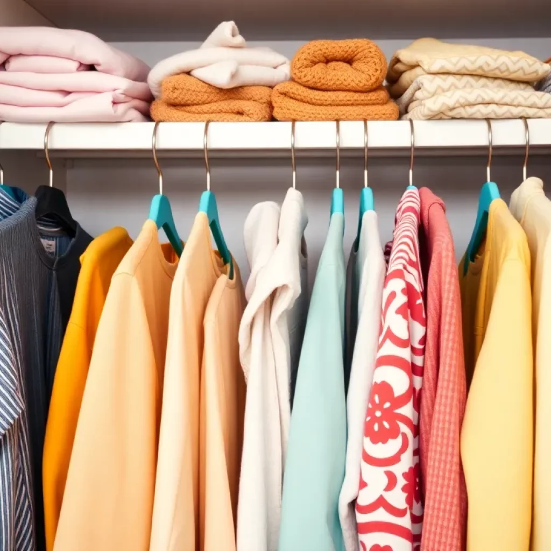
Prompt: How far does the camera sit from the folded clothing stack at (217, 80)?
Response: 4.8 ft

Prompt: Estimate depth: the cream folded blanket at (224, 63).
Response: 4.8 ft

